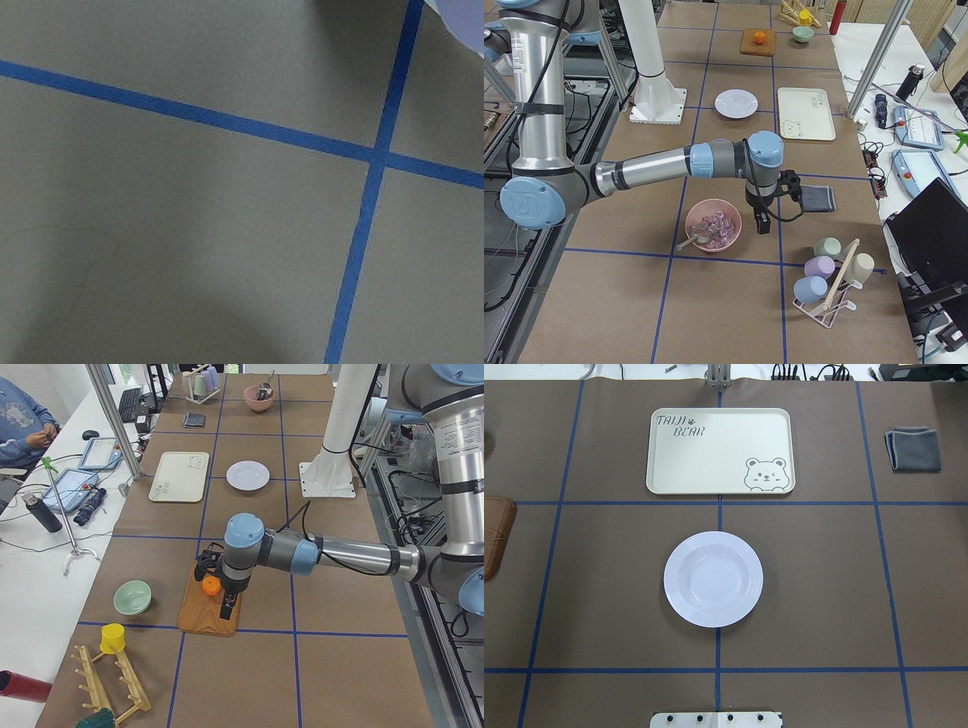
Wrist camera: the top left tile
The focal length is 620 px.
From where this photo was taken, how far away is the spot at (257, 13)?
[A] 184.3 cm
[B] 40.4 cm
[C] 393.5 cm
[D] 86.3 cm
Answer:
[B] 40.4 cm
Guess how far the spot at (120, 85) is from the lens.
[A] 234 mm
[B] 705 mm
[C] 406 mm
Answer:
[C] 406 mm
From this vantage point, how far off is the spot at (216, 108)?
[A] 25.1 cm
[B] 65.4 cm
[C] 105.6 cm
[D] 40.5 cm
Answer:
[D] 40.5 cm
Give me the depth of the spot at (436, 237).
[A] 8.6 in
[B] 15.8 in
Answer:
[B] 15.8 in
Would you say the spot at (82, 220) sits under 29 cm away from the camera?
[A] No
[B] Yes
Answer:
[A] No
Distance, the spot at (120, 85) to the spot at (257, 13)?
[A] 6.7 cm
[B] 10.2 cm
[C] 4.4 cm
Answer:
[B] 10.2 cm
